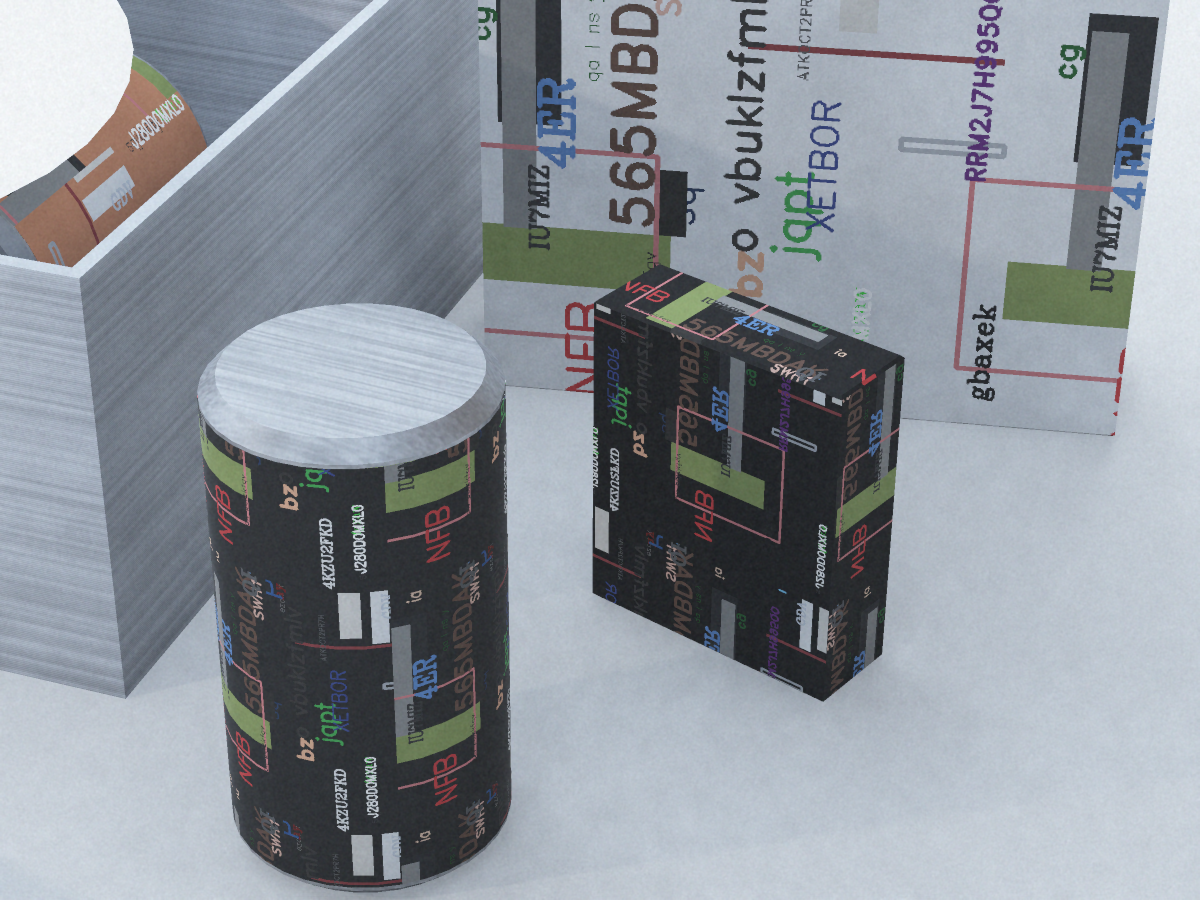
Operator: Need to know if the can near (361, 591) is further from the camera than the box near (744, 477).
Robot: no
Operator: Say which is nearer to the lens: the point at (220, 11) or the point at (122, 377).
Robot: the point at (122, 377)
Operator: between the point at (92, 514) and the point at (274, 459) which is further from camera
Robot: the point at (92, 514)
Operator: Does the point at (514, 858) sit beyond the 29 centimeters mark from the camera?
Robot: yes
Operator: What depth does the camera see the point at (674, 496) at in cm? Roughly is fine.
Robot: 67 centimeters
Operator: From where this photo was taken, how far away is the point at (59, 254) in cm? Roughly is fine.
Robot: 76 centimeters
